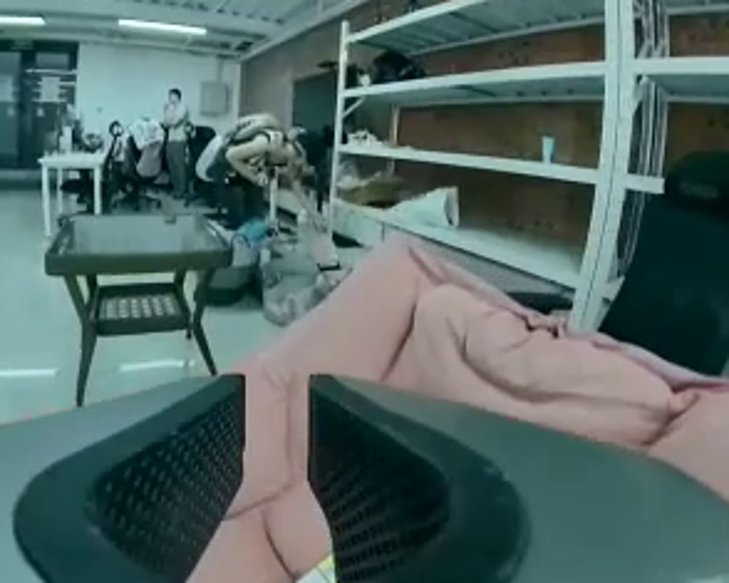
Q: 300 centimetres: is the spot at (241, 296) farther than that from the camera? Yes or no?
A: no
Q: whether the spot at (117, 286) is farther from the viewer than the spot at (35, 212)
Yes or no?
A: no
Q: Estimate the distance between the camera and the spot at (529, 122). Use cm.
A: 214 centimetres
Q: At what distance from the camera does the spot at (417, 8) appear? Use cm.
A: 221 centimetres
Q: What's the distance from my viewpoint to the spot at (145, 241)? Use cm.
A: 116 centimetres
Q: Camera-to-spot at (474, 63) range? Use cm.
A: 230 centimetres
